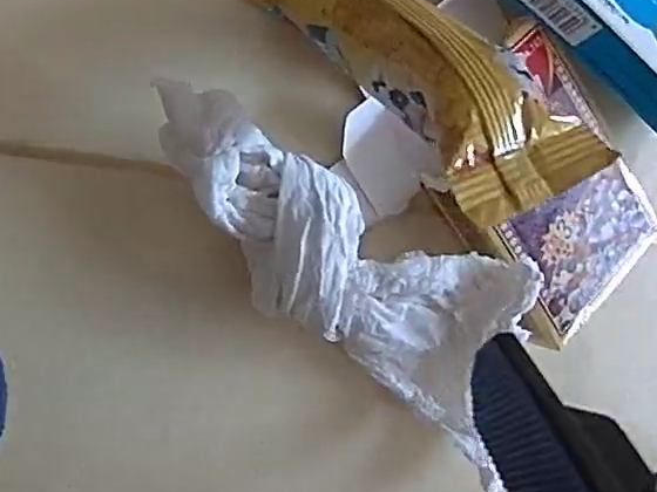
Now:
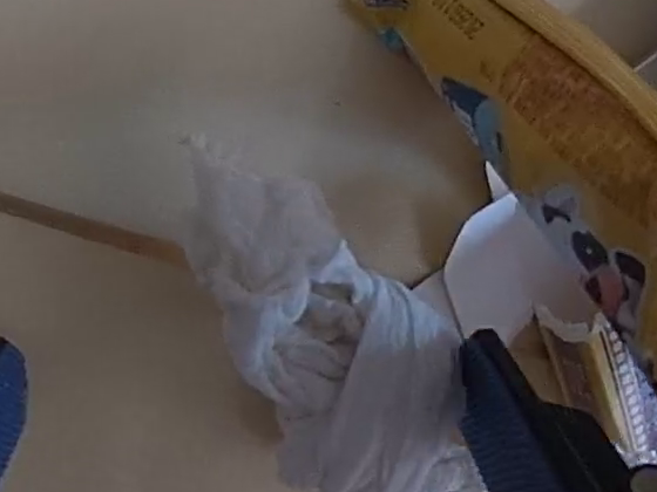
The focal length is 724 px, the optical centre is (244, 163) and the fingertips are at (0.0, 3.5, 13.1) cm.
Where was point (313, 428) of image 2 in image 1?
[264, 251]
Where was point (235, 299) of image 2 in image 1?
[195, 166]
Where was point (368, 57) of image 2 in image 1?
[267, 27]
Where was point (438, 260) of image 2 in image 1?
[339, 148]
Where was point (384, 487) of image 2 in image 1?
[318, 287]
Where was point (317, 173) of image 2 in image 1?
[241, 94]
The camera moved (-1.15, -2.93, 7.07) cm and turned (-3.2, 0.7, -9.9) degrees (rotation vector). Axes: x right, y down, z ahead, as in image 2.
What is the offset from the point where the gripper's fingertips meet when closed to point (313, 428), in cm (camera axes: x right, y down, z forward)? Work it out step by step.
Same point in image 1: (264, 251)
Lens distortion: noticeable, but triangulation still works here
With the camera's turn undone = (264, 251) rotated by (3.2, -0.7, 9.9) degrees = (243, 212)
Disparity in y = 212 - 428 = -216 px
Pixels from centre = 212 - 163 = 49 px
Depth = (focal length * move down - pixels from centre * move ahead) / disparity = (724 * (-2.93) - 49 * 7.07) / (-216) = (-2121.32 - 346.43) / (-216) = -2467.75 / (-216) = 11.4 cm
Right of the camera: about 1.2 cm
Down from the camera: about 4.4 cm
Offset = (right, down, depth) - fingertips = (1.2, 4.4, 11.4) - (0.0, 3.5, 13.1) = (1.2, 0.9, -1.7) cm
If I closed now, would that point be between the fingertips? yes
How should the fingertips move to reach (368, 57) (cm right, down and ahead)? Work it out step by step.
Same point in image 1: (267, 27)
Lens distortion: small
With the camera's turn undone = (267, 27) rotated by (3.2, -0.7, 9.9) degrees = (285, -10)
Disparity in x = 285 - 368 = -83 px
Pixels from centre = 285 - 244 = 41 px
Depth = (focal length * move right - pixels from centre * move ahead) / disparity = (724 * (-1.15) - 41 * 7.07) / (-83) = (-832.6 - 289.87) / (-83) = -1122.47 / (-83) = 13.5 cm
Right of the camera = (x - centre x) * depth / focal length = (368 - 244) * 13.5 / 724 = 2.3 cm
Down from the camera = (y - centre y) * depth / focal length = (57 - 163) * 13.5 / 724 = -2.0 cm
Offset = (right, down, depth) - fingertips = (2.3, -2.0, 13.5) - (0.0, 3.5, 13.1) = (2.3, -5.5, 0.4) cm
If I closed now, would that point be between the fingertips? no
